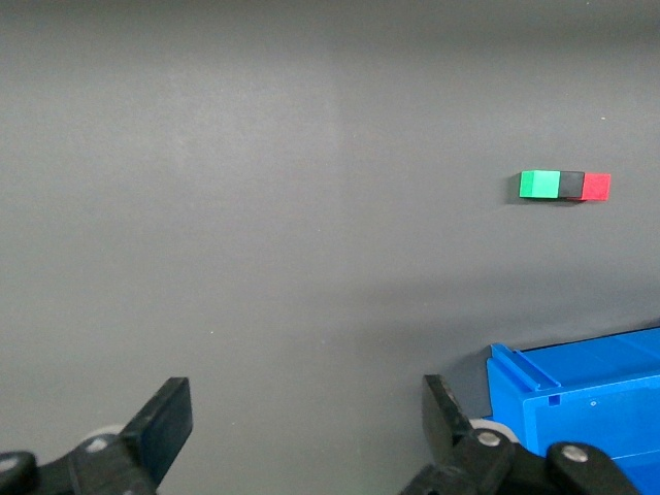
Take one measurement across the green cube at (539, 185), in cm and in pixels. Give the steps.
Physical size ≈ 3.5 cm
Edge pixels: (539, 170), (539, 197)
Size in pixels = 197 - 170 = 27 px
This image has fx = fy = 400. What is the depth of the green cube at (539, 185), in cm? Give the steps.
Depth = focal length × physical size / size in pixels = 400 × 3.5 / 27 = 51.9 cm
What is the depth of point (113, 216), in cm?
54.1
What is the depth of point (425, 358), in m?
0.589
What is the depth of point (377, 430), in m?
0.604
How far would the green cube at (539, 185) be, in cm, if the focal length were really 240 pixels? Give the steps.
Depth = focal length × physical size / size in pixels = 240 × 3.5 / 27 = 31.1 cm
